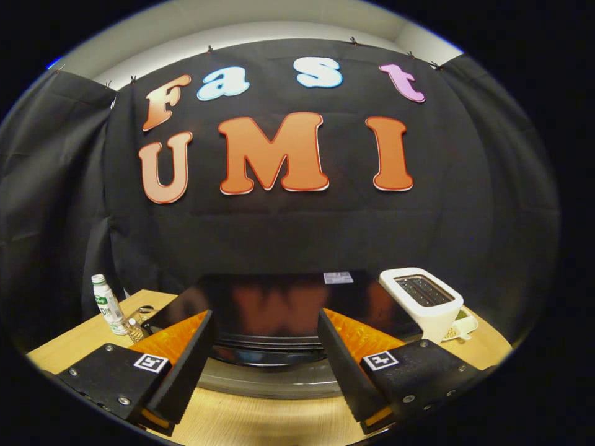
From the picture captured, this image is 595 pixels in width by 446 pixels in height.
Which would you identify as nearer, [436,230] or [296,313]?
[296,313]

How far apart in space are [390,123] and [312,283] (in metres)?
0.644

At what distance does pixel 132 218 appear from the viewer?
2.034 ft

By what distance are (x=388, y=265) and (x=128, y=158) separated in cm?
110.2

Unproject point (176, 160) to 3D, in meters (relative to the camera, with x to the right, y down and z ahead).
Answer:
(-0.415, -0.262, 0.595)

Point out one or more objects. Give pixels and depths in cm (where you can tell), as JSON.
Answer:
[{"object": "black toaster oven", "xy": [268, 298], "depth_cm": 25.8}, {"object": "wooden table", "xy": [259, 420]}, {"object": "white pop-up toaster", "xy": [423, 301], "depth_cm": 27.2}, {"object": "green cap", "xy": [98, 280], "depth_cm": 25.1}, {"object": "silver band", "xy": [264, 380]}, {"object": "small white dish", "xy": [465, 324]}]

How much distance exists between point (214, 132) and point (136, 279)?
77.5 centimetres

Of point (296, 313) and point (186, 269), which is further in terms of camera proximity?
point (186, 269)

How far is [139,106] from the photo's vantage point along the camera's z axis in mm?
565

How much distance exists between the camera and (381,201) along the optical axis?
23.65 inches

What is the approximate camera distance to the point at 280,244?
2.038ft

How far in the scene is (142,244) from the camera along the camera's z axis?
63.5 cm

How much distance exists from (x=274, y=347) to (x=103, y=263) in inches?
36.19

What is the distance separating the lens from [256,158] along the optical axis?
0.591 meters

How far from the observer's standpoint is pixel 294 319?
0.673 feet

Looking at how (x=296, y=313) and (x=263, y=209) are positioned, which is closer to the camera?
(x=296, y=313)

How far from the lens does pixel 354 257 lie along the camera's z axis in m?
0.622

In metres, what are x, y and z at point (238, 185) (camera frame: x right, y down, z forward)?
(-0.181, -0.136, 0.602)
